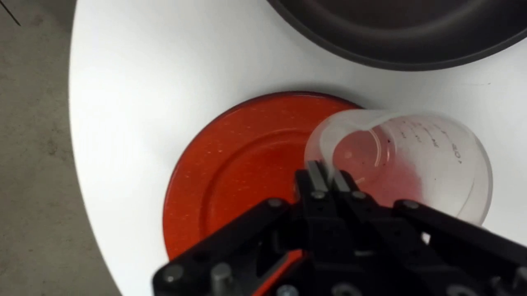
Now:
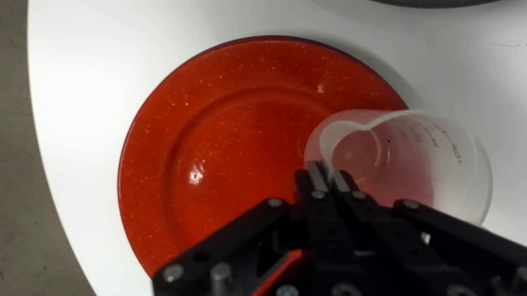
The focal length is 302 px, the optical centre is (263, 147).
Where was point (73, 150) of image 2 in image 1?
[113, 193]
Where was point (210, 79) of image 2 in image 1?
[239, 130]
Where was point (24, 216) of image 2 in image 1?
[19, 245]
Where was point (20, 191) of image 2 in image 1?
[12, 220]
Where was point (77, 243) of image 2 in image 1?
[119, 274]
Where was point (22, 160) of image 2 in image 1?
[13, 188]
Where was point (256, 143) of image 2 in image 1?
[278, 177]
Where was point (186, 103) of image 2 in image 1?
[219, 151]
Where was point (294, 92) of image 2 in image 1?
[308, 135]
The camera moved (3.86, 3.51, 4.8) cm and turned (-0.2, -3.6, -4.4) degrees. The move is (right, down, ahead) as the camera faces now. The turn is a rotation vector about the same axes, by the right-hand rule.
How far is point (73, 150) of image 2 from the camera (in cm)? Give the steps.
Match in image 1: (113, 193)
Lens distortion: small
Without the rotation = (113, 193) rotated by (0.2, 3.6, 4.4) degrees = (133, 180)
Disparity in x = 133 - 73 = 60 px
Pixels from centre = 133 - 263 = -130 px
Depth = (focal length * move right - pixels from centre * move ahead) / disparity = (302 * 3.86 - (-130) * 4.8) / 60 = (1165.72 - (-624)) / 60 = 1789.72 / 60 = 29.8 cm
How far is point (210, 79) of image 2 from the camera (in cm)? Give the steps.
Match in image 1: (239, 130)
Lens distortion: small
Without the rotation = (239, 130) rotated by (0.2, 3.6, 4.4) degrees = (259, 128)
Disparity in x = 259 - 210 = 49 px
Pixels from centre = 259 - 263 = -4 px
Depth = (focal length * move right - pixels from centre * move ahead) / disparity = (302 * 3.86 - (-4) * 4.8) / 49 = (1165.72 - (-19.2)) / 49 = 1184.92 / 49 = 24.2 cm
